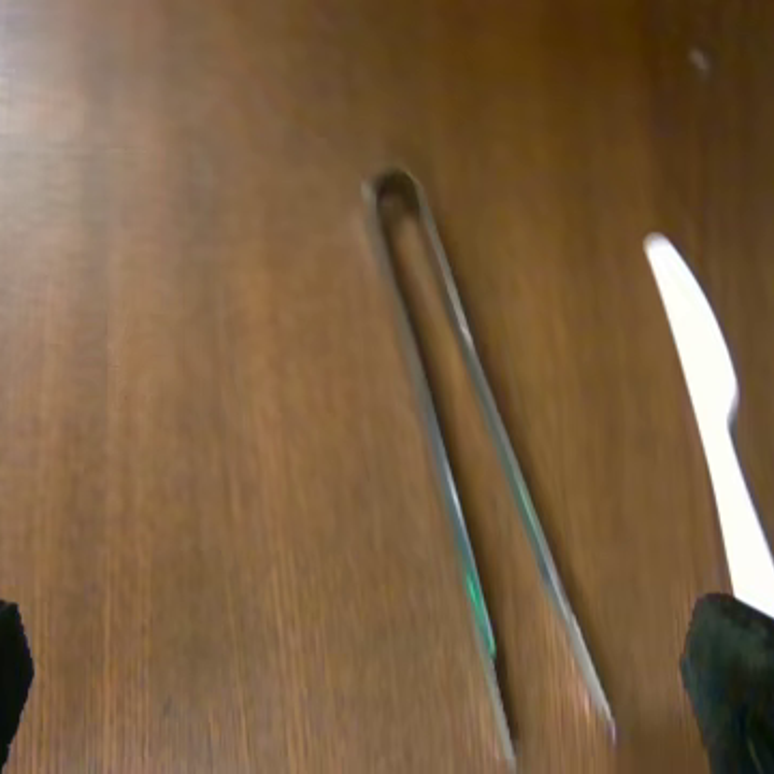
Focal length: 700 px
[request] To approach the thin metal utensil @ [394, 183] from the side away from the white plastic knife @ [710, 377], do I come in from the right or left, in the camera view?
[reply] left
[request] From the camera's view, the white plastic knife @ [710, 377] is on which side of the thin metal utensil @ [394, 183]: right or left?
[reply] right
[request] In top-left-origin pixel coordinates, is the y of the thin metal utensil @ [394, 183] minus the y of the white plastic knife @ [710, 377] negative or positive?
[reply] negative
